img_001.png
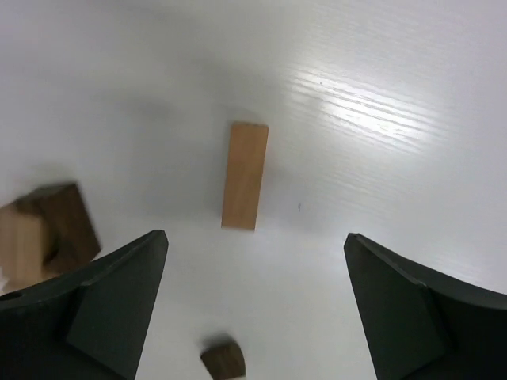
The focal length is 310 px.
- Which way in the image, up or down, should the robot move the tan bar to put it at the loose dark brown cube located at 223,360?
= down
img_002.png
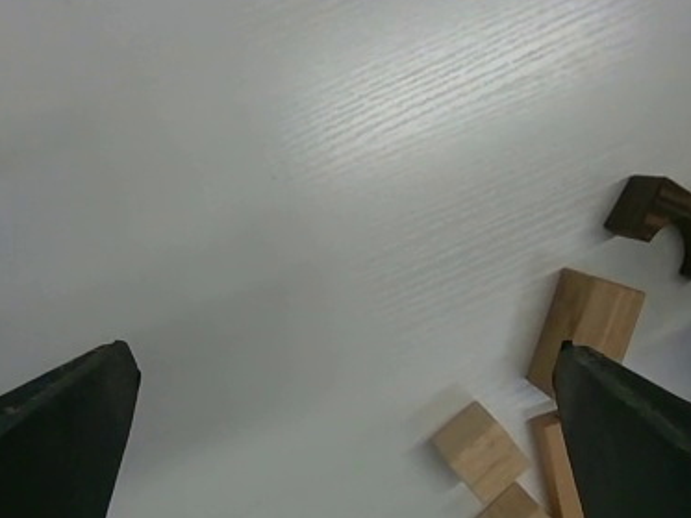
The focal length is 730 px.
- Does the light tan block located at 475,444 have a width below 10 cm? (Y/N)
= Y
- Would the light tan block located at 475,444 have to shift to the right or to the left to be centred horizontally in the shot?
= left
